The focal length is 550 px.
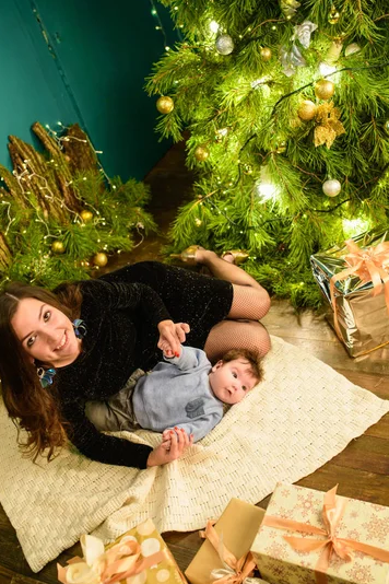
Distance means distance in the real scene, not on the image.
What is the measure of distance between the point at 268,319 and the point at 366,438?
2.35ft

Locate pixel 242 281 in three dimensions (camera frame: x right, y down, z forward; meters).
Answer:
(0.20, -0.04, 2.27)

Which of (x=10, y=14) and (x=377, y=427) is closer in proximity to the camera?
(x=377, y=427)

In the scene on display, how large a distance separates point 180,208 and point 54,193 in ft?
2.51

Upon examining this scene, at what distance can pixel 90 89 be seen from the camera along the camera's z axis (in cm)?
327

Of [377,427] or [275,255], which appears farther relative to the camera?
[275,255]

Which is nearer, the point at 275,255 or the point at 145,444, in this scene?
the point at 145,444

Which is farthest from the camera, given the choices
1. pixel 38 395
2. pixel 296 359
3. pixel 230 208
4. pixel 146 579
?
pixel 230 208

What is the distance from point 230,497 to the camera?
1.68 m

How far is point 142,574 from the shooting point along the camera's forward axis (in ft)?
4.36

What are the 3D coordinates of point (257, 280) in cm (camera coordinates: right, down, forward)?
(28, -5, 244)

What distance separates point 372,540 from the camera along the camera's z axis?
1.25m

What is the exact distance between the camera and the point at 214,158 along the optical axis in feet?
7.90

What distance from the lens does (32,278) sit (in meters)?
2.66

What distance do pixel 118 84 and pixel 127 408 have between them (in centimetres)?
229

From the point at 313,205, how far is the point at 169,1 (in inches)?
36.7

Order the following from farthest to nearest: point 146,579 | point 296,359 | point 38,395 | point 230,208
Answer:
point 230,208, point 296,359, point 38,395, point 146,579

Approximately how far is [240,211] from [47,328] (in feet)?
3.64

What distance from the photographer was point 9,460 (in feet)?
6.78

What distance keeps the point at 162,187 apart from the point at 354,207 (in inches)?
65.5

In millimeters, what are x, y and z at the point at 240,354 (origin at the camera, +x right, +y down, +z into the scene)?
(171, 231, 2032)

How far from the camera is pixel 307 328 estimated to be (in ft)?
7.26

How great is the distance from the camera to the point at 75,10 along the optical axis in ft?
10.3
